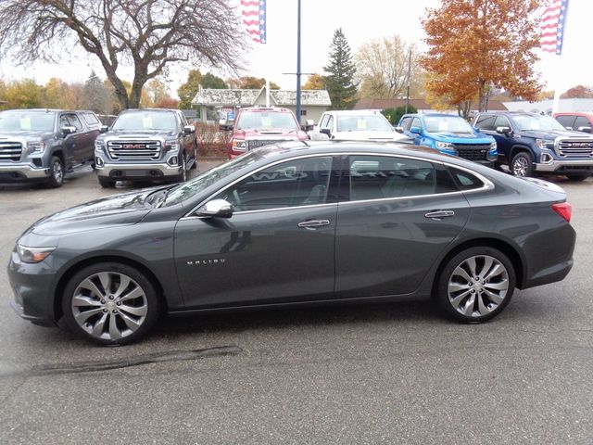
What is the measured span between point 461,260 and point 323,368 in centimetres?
153

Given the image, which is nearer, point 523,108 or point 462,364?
point 462,364

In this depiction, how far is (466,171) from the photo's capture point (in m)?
4.19

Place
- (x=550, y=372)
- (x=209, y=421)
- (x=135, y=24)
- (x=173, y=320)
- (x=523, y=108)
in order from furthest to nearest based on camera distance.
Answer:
(x=523, y=108) > (x=135, y=24) > (x=173, y=320) > (x=550, y=372) > (x=209, y=421)

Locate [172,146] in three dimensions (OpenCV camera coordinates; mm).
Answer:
(-2889, -1785, 11266)

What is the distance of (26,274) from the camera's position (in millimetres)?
3631

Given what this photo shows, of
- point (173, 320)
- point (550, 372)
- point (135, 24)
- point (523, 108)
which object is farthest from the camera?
point (523, 108)

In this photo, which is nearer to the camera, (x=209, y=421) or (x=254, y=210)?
(x=209, y=421)

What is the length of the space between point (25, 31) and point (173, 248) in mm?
20838

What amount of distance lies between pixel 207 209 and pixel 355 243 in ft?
3.95

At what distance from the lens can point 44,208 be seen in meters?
9.52

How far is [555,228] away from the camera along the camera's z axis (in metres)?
4.20

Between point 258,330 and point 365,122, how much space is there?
9938 mm

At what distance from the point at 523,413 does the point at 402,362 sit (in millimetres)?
866

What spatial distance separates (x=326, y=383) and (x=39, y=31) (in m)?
22.0

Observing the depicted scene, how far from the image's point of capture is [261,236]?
3752mm

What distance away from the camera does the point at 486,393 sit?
3.16m

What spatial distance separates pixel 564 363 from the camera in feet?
11.5

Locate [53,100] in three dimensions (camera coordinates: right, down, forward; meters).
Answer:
(-32.71, -16.39, 64.88)

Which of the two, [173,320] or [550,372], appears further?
[173,320]

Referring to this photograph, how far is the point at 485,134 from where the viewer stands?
47.8 ft

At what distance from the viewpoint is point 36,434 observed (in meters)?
2.74

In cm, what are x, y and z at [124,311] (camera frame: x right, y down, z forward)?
(-133, 69, 375)
